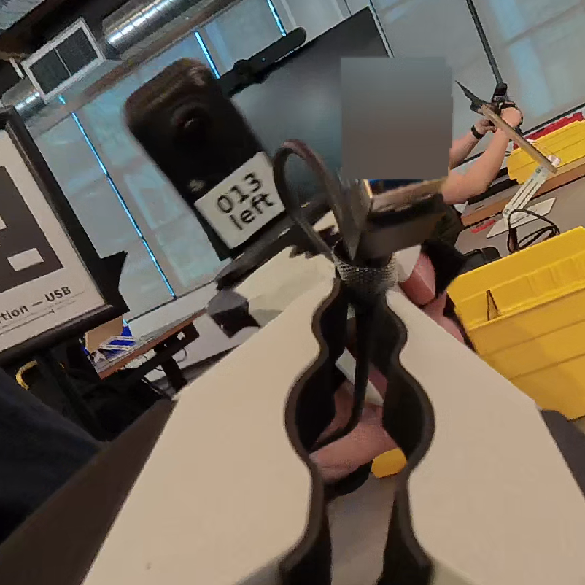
<question>How far from the camera would you say the yellow bin at (580,316) is, in cm? Digits only.</question>
<answer>39.8</answer>
<question>How far from the camera would you say pixel (64,21) is, in cm? Digits only.</question>
<answer>531.9</answer>
<question>How far from the camera would you say the plug at (402,211) is, in cm? Digits only.</question>
<answer>12.4</answer>
<question>How far from the camera would you say pixel (429,529) is, in cm? Digits only.</question>
<answer>7.0</answer>
<question>How far from the camera would you say pixel (28,497) is, in cm? Digits only.</question>
<answer>38.1</answer>
<question>How far from the camera would you say pixel (575,335) is, in cm? Digits only.</question>
<answer>40.4</answer>
<question>how far away is pixel (258,537) from the camera in this shot
Measure in cm. Digits only.</question>
<answer>7.0</answer>
